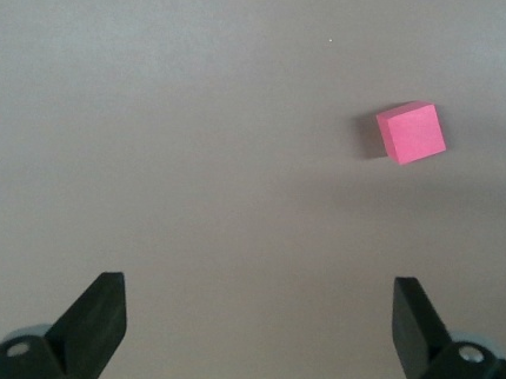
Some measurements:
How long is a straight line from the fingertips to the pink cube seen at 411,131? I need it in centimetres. 41.9 centimetres
